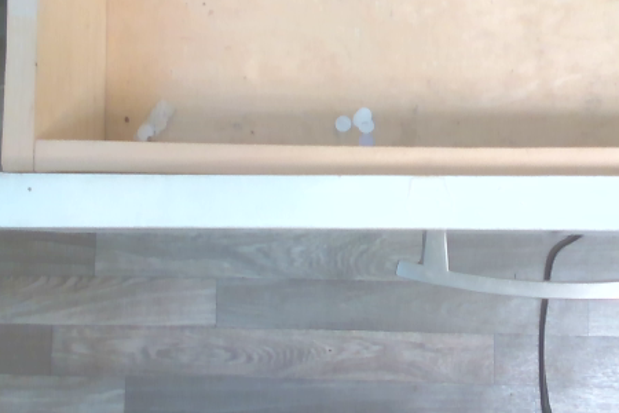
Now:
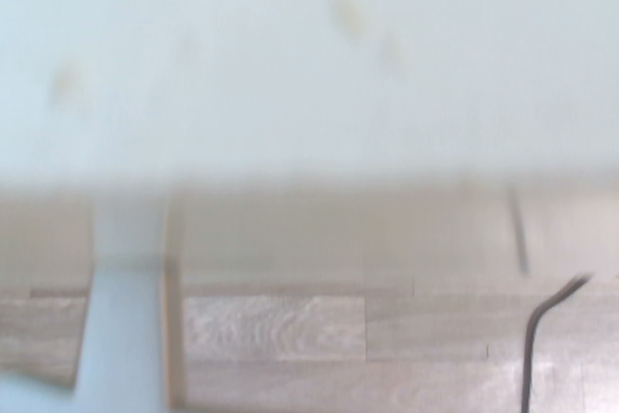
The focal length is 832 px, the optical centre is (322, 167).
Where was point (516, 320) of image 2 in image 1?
[538, 254]
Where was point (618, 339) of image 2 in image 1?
[617, 270]
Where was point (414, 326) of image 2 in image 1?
[460, 257]
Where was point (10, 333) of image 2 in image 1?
[153, 254]
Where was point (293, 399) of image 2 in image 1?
[366, 309]
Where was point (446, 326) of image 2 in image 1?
[484, 258]
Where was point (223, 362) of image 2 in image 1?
[313, 280]
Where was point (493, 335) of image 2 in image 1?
[520, 265]
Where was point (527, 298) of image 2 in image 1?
[546, 242]
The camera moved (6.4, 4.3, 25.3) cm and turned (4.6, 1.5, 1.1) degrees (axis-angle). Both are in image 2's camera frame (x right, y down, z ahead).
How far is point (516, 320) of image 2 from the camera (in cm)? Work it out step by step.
Same point in image 1: (538, 254)
Lens distortion: small
Without the rotation = (538, 254) rotated by (-4.6, -1.5, -1.1) degrees = (520, 317)
Parallax in x = 520 - 516 = 4 px, too small to triangulate
Depth by eye ≈ 85.9 cm
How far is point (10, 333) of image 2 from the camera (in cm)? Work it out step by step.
Same point in image 1: (153, 254)
Lens distortion: small
Without the rotation = (153, 254) rotated by (-4.6, -1.5, -1.1) degrees = (130, 326)
Parallax in x = 130 - 10 = 120 px
Pixels from centre = 130 - 322 = -192 px
Depth = (focal length × move right - pixels from centre × move ahead) / parallax = (832 × 6.4 - (-192) × 25.3) / 120 = (5324.8 - (-4857.6)) / 120 = 10182.4 / 120 = 84.9 cm
